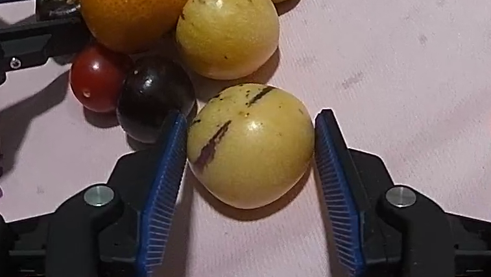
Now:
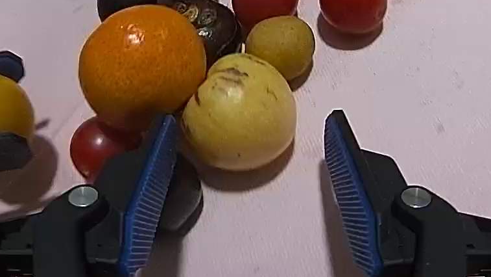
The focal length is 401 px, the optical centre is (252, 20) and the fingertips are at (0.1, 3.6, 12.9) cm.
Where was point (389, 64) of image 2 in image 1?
out of view
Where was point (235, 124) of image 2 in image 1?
[215, 28]
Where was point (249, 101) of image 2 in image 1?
[227, 6]
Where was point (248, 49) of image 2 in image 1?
out of view
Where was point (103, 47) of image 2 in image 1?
out of view
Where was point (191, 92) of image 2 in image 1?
[180, 9]
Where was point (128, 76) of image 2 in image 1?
out of view
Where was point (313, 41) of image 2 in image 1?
out of view
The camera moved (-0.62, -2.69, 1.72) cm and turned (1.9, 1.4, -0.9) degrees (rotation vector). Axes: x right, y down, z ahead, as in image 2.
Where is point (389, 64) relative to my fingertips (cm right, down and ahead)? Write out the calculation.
In image 1: out of view, so can't triangulate
Estimated depth ~ 16.2 cm
Right of the camera ~ 5.8 cm
Down from the camera ~ 1.9 cm
Offset = (right, down, depth) - fingertips = (5.8, 1.9, 16.2) - (0.1, 3.6, 12.9) = (5.7, -1.7, 3.3) cm
Between the fingers? no
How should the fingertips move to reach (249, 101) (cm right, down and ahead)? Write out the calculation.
In image 1: (227, 6)
Lens distortion: small
With the camera's turn undone = (227, 6) rotated by (-1.9, -1.4, 0.9) degrees = (217, 19)
Disparity in y = 19 - 101 = -82 px
Pixels from centre = 19 - 20 = -1 px
Depth = (focal length * move down - pixels from centre * move ahead) / disparity = (401 * (-2.69) - (-1) * 1.72) / (-82) = (-1078.69 - (-1.72)) / (-82) = -1076.97 / (-82) = 13.1 cm
Right of the camera = (x - centre x) * depth / focal length = (249 - 252) * 13.1 / 401 = -0.1 cm
Down from the camera = (y - centre y) * depth / focal length = (101 - 20) * 13.1 / 401 = 2.6 cm
Offset = (right, down, depth) - fingertips = (-0.1, 2.6, 13.1) - (0.1, 3.6, 12.9) = (-0.2, -1.0, 0.2) cm
Between the fingers? maybe
